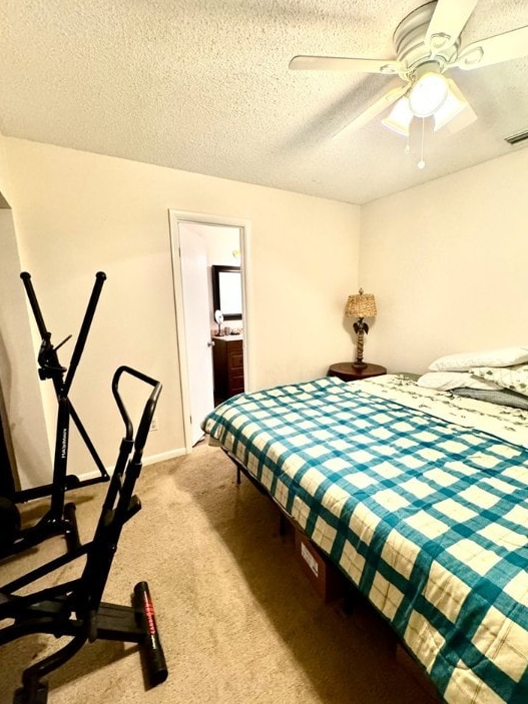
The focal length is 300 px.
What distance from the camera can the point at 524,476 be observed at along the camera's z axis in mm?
1155

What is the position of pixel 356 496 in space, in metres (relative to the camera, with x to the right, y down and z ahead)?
(0.34, 0.53, 1.08)

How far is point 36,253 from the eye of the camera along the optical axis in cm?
202

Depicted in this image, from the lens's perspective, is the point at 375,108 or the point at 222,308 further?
the point at 222,308

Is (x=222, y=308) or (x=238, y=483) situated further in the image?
(x=222, y=308)

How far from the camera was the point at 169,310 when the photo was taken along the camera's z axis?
251 centimetres

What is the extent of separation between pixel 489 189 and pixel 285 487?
2708 mm

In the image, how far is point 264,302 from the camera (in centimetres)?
294

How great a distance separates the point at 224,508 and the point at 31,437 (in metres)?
1.39

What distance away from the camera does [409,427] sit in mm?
1646

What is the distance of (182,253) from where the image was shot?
8.78 feet

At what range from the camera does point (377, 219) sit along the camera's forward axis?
325cm

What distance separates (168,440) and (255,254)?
1.88 metres

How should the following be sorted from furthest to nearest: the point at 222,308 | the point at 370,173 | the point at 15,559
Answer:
the point at 222,308 > the point at 370,173 > the point at 15,559

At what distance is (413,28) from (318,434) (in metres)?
1.73

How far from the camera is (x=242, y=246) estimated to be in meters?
2.80

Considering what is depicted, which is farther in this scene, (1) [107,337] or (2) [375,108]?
(1) [107,337]

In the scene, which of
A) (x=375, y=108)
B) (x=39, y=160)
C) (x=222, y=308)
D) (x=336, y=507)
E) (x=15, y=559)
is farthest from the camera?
(x=222, y=308)

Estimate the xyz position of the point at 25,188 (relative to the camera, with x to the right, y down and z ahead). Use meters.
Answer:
(-1.53, -1.05, 1.96)

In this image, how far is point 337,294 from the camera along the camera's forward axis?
3.41m

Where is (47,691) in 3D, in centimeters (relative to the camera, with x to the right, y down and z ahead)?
(-77, 121, 105)

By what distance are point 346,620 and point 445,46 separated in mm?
2307

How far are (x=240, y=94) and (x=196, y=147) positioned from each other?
25.4 inches
